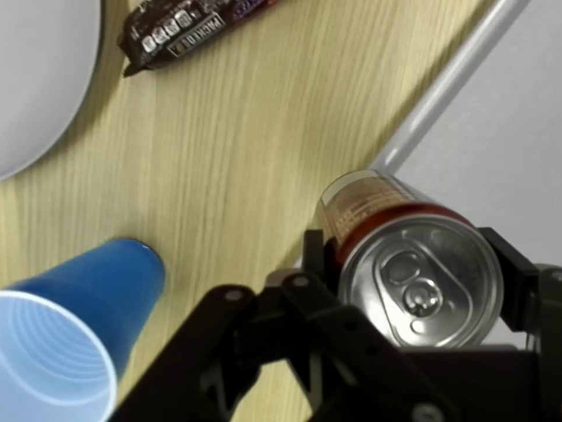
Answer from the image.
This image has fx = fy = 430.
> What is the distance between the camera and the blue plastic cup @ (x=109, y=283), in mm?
The z-distance from the camera to the blue plastic cup @ (x=109, y=283) is 257 millimeters.
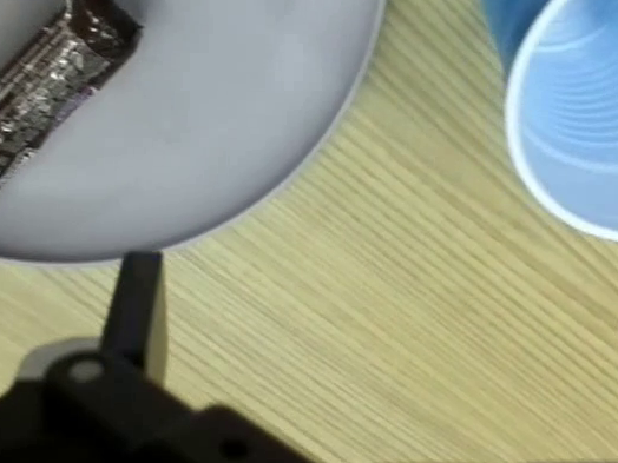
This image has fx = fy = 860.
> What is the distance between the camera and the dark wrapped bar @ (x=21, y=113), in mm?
The z-distance from the camera to the dark wrapped bar @ (x=21, y=113) is 319 millimeters.
